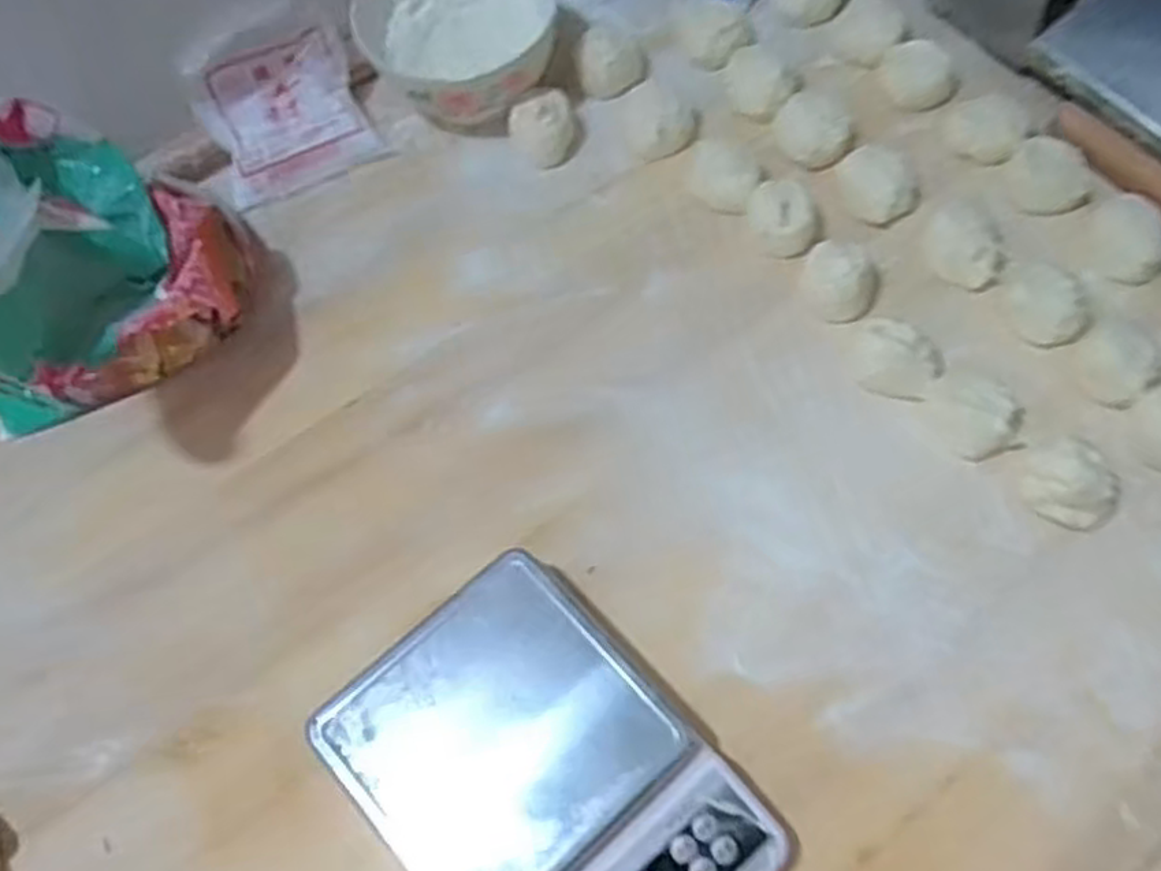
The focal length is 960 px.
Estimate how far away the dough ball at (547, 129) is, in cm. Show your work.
Opposite edges: (543, 90), (542, 169)
Actual size ~ 5.6 cm
Size in pixels = sqrt((543 - 542)**2 + (169 - 90)**2) = 79 px
Distance = focal length * actual size / size in pixels = 960 * 5.6 / 79 = 68.1 cm
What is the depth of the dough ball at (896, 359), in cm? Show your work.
Opposite edges: (850, 359), (941, 359)
Actual size ~ 5.6 cm
Size in pixels = 941 - 850 = 91 px
Distance = focal length * actual size / size in pixels = 960 * 5.6 / 91 = 59.1 cm
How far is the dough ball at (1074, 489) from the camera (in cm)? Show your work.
Opposite edges: (1019, 483), (1118, 483)
Actual size ~ 5.9 cm
Size in pixels = 1118 - 1019 = 99 px
Distance = focal length * actual size / size in pixels = 960 * 5.9 / 99 = 57.2 cm
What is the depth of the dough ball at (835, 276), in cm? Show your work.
Opposite edges: (839, 241), (839, 323)
Actual size ~ 5.3 cm
Size in pixels = 323 - 241 = 82 px
Distance = focal length * actual size / size in pixels = 960 * 5.3 / 82 = 62.0 cm
